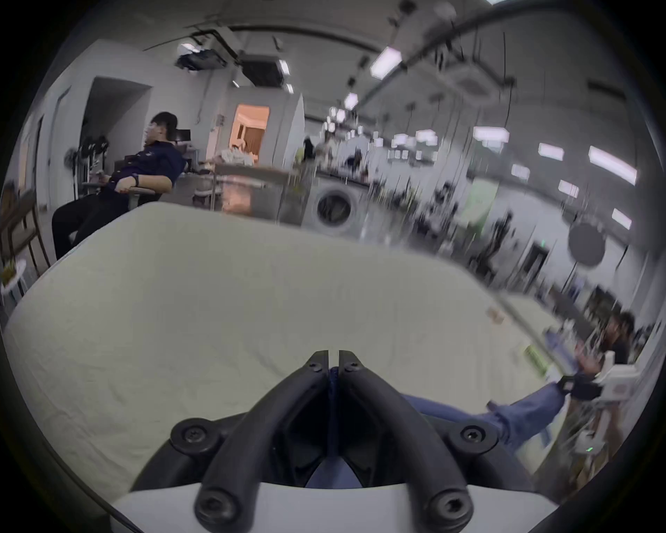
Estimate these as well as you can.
Between the point at (491, 213) and the point at (295, 292), the lens is nearest to the point at (295, 292).
Between the point at (245, 365) and the point at (409, 271), the lens is nearest to the point at (245, 365).
Between the point at (169, 271) and the point at (435, 232), the lens is nearest to the point at (169, 271).
